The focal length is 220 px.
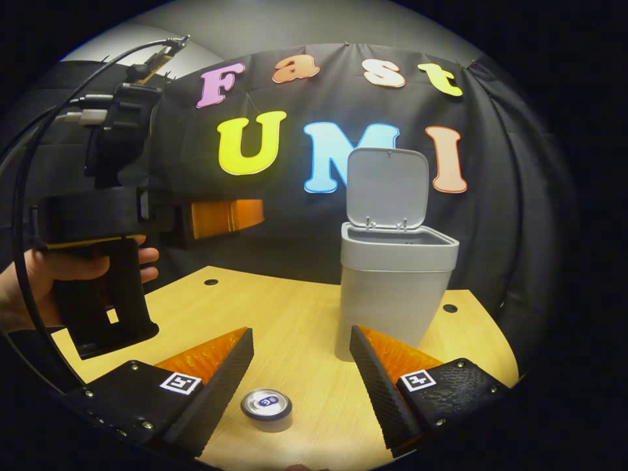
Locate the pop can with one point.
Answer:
(267,409)

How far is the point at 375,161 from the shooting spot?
43.3 centimetres

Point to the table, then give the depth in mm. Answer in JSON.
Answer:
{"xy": [296, 313], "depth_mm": 538}

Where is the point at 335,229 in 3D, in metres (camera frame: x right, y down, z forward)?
(0.076, -0.025, 0.739)

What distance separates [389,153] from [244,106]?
69.2 cm

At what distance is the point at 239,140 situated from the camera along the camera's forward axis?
72.3 centimetres

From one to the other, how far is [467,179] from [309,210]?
650 mm

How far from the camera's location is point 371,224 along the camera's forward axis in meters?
0.488

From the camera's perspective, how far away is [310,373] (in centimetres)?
32.2

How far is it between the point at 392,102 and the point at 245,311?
0.993m

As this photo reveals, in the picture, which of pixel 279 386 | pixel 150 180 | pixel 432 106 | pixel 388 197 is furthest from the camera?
pixel 150 180

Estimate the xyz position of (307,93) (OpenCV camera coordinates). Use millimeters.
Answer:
(-20, -660, 669)

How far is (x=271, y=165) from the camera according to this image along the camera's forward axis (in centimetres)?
73.2

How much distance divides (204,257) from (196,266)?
6.3cm

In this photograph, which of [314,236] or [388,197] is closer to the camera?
[388,197]

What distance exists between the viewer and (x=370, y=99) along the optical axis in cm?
64.0

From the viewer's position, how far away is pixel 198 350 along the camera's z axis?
9.4cm

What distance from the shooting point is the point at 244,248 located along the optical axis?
2.633ft

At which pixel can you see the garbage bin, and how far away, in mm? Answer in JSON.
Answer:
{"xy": [390, 298], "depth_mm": 306}

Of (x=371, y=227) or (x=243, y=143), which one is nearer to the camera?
(x=371, y=227)
